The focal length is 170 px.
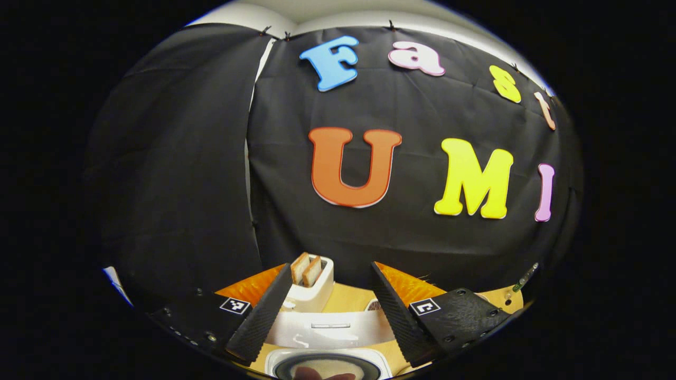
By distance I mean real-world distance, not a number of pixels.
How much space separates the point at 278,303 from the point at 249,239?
0.608 meters

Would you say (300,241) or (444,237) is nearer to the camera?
(444,237)

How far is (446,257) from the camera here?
475 millimetres

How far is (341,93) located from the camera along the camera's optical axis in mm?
490

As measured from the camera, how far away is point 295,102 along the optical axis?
52.4 centimetres

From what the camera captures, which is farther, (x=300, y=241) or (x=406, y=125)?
(x=300, y=241)

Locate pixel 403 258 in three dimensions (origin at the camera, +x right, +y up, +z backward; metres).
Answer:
(0.235, -0.262, -0.515)

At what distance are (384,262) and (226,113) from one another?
82.9 centimetres

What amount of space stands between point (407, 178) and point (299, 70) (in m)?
0.626

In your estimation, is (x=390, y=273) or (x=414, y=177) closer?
(x=390, y=273)

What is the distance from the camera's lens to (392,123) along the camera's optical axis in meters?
0.478

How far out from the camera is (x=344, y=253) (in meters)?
0.562

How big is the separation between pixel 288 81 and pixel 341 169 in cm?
46.8

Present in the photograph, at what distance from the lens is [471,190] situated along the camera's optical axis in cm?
43.4

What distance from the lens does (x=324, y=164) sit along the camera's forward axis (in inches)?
21.29

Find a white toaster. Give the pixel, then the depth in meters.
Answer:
[311, 282], 0.368 meters

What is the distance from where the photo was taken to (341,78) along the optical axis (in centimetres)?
47.8

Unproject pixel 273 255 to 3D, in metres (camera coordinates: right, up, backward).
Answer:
(-0.270, -0.310, -0.644)
